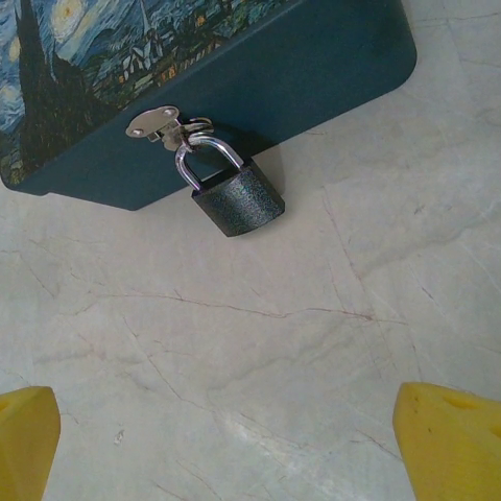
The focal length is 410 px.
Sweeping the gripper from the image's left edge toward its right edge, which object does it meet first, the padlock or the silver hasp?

the silver hasp

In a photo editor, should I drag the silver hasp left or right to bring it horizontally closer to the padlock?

right

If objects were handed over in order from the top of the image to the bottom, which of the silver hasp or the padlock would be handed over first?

the silver hasp

